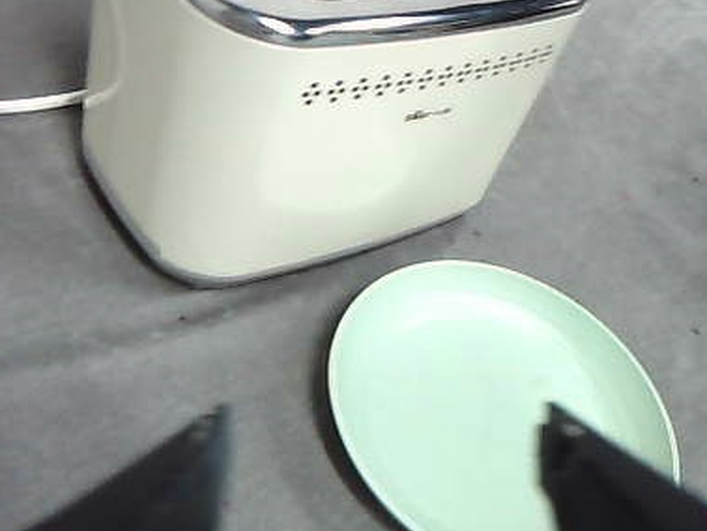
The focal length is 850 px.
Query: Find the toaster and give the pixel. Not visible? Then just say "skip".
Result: x=315, y=92
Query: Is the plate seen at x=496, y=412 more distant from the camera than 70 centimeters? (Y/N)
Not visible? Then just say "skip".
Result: N
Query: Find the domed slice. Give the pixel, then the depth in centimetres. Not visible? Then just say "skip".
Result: skip
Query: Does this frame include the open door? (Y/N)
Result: N
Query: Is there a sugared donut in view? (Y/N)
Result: N
